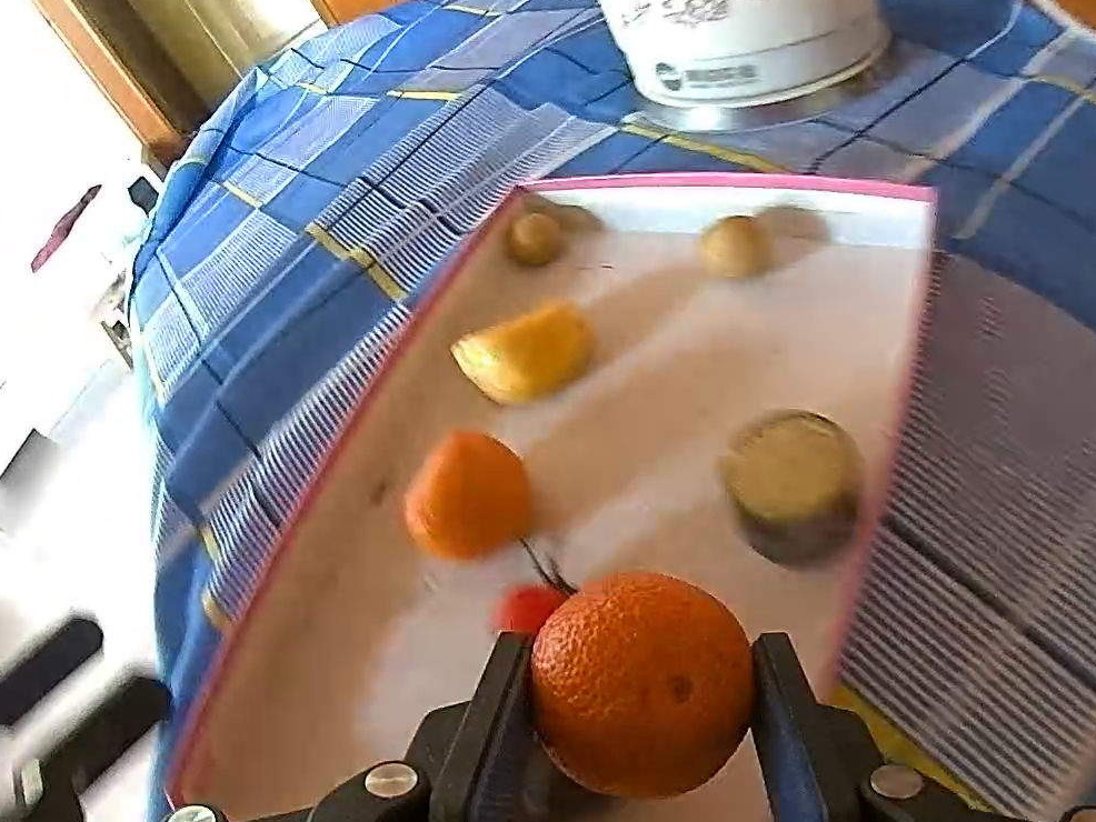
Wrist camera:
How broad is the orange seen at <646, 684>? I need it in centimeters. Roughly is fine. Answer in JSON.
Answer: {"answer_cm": 4}
